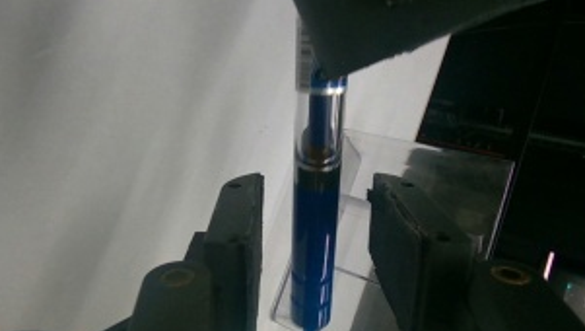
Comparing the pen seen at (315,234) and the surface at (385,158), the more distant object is the surface at (385,158).
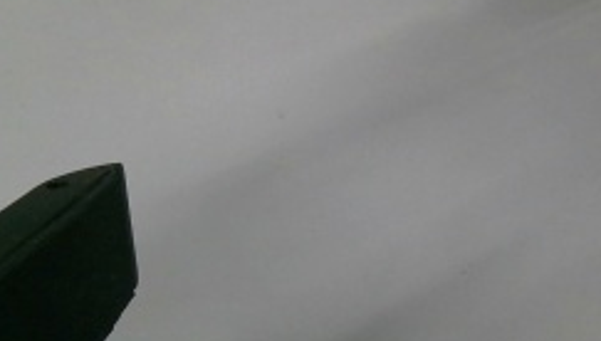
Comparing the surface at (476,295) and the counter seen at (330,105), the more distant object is the counter seen at (330,105).
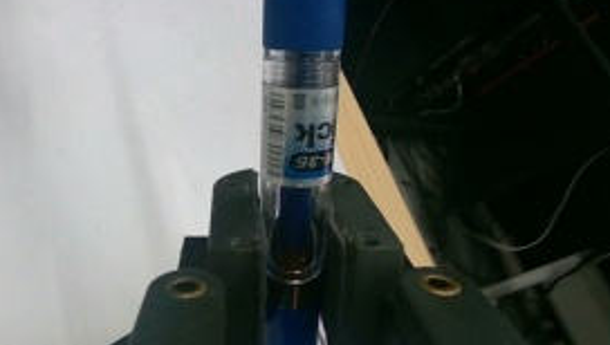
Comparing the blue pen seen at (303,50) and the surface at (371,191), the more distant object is the surface at (371,191).
